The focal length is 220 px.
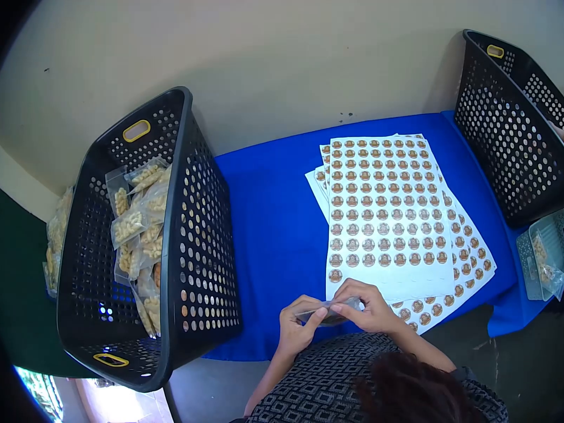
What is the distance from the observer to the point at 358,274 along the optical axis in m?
0.46

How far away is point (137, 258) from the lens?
48.1 centimetres

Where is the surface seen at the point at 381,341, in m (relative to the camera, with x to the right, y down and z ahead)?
(0.180, 0.250, 0.322)

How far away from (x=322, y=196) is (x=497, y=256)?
53.5 centimetres

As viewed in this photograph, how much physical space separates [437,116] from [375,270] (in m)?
0.57

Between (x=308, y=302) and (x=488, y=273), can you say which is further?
(x=488, y=273)

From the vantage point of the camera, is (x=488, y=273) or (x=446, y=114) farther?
(x=446, y=114)

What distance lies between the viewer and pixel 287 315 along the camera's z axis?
11.65 inches

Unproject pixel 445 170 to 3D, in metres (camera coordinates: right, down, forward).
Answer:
(0.468, -0.116, 0.487)

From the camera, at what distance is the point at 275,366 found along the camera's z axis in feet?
0.93

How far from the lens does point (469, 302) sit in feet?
1.15

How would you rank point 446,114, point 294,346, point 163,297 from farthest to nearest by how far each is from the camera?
point 446,114
point 294,346
point 163,297

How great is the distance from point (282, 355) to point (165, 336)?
0.19 meters

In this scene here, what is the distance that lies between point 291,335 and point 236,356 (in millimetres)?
287

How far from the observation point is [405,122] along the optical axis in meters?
0.59

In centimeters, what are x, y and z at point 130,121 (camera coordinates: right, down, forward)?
(-39.4, -22.0, 41.6)

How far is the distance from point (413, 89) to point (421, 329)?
69.8cm

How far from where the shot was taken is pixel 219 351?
0.47 meters

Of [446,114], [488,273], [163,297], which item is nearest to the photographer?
[163,297]

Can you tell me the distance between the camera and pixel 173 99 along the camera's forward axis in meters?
0.40

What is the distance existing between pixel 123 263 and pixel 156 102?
43.6 centimetres

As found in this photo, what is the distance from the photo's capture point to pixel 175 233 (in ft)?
0.85

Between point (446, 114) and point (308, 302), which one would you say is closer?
point (308, 302)
